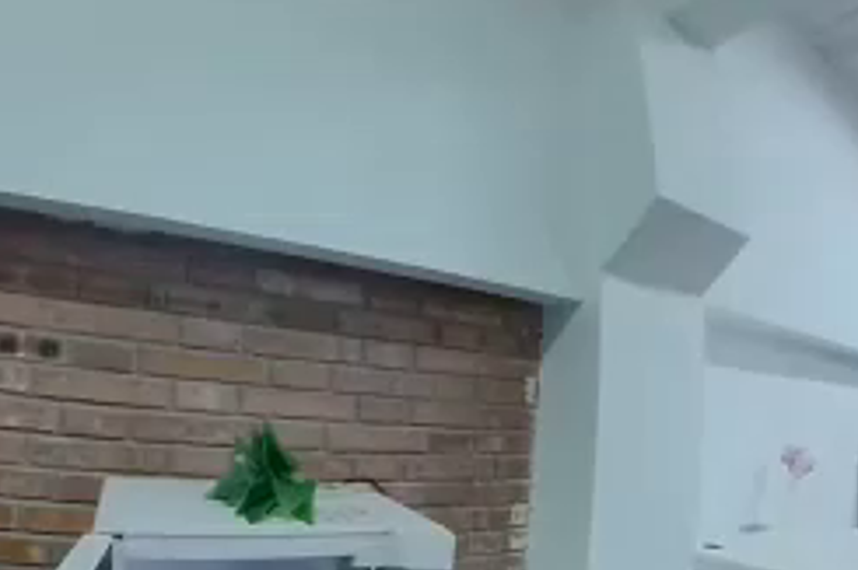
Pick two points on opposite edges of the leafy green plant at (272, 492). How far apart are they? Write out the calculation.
Physical size ≈ 12.1 cm
Edges: (235, 455), (302, 522)
Size in pixels = √((302 - 235)² + (522 - 455)²) = 95 px
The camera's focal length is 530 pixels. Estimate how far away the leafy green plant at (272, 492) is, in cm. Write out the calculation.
Distance from the camera = focal length × physical size / size in pixels = 530 × 12.1 / 95 = 67.5 cm
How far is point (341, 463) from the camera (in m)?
1.00
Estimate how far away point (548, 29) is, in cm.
120.7
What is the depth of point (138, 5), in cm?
78.5
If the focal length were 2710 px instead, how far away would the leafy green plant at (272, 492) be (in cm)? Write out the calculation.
Distance from the camera = focal length × physical size / size in pixels = 2710 × 12.1 / 95 = 345.2 cm
